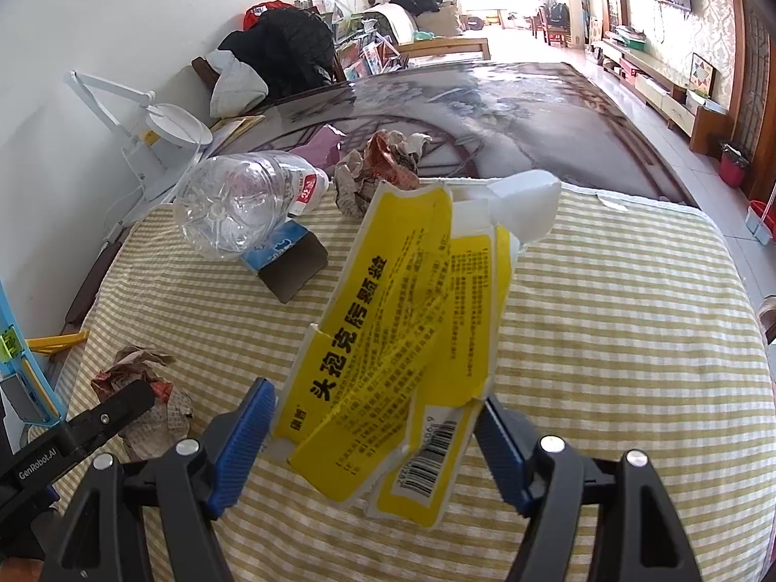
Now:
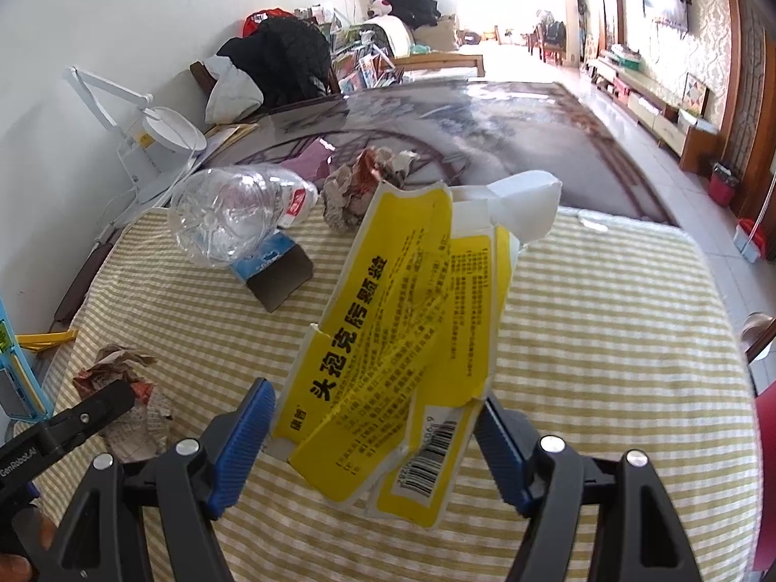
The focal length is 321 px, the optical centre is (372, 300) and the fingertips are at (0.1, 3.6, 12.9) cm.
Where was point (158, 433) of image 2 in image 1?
[178, 432]
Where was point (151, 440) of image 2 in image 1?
[172, 438]
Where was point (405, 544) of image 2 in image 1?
[428, 542]
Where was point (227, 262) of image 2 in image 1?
[237, 253]
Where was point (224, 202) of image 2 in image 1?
[231, 191]
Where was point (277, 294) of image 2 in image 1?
[291, 283]
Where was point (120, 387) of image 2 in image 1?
[139, 387]
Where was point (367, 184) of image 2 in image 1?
[379, 168]
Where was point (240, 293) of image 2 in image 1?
[252, 284]
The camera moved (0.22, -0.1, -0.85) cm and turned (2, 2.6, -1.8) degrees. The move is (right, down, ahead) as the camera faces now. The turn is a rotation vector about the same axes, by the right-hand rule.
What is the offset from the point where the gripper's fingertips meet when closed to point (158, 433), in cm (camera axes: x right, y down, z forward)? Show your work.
Match in image 1: (178, 432)
Lens distortion: too large to triangulate
Depth by eye ≈ 15.2 cm
Right of the camera ≈ -13.1 cm
Down from the camera ≈ 8.2 cm
From the fingertips = (right, down, depth) − fingertips = (-13.1, 8.2, 15.2) − (0.1, 3.6, 12.9) = (-13.2, 4.6, 2.3) cm
If I closed now, would that point be between the fingertips? no
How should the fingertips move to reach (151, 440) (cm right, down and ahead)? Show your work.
Match in image 1: (172, 438)
Lens distortion: too large to triangulate
Depth by eye ≈ 14.6 cm
Right of the camera ≈ -13.3 cm
Down from the camera ≈ 8.4 cm
From the fingertips = (right, down, depth) − fingertips = (-13.3, 8.4, 14.6) − (0.1, 3.6, 12.9) = (-13.4, 4.8, 1.7) cm
If I closed now, would that point be between the fingertips? no
